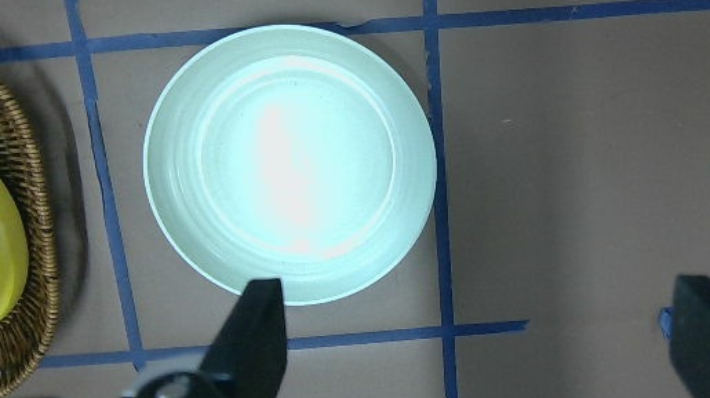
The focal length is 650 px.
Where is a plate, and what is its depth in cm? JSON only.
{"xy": [291, 167], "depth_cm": 45.7}
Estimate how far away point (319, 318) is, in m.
0.492
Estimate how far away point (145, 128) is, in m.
0.451
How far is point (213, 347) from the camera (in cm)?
11.5
